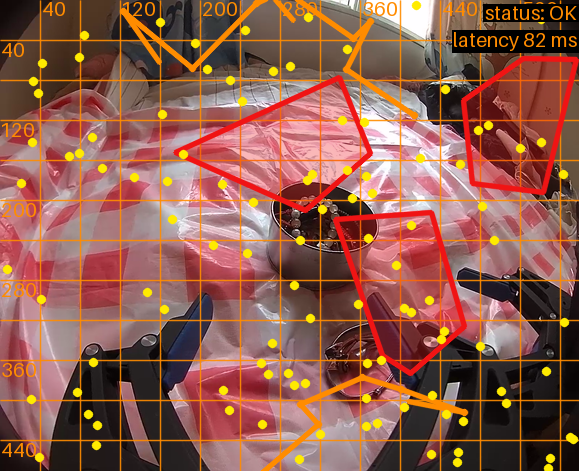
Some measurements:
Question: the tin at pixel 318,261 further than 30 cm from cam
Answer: nope

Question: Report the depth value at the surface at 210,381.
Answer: Looking through the camera, the surface at 210,381 is about 11.1 cm away.

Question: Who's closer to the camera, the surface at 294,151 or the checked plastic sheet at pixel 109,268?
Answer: Of the surface at 294,151 and the checked plastic sheet at pixel 109,268, nearest the camera position is the checked plastic sheet at pixel 109,268.

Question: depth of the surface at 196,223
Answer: Looking through the camera, the surface at 196,223 is about 19.3 cm away.

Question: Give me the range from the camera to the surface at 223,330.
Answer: Relative to the camera, the surface at 223,330 sits at a depth of 14.4 cm.

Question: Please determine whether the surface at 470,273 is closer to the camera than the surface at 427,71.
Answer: yep

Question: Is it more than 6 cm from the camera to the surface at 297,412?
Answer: yep

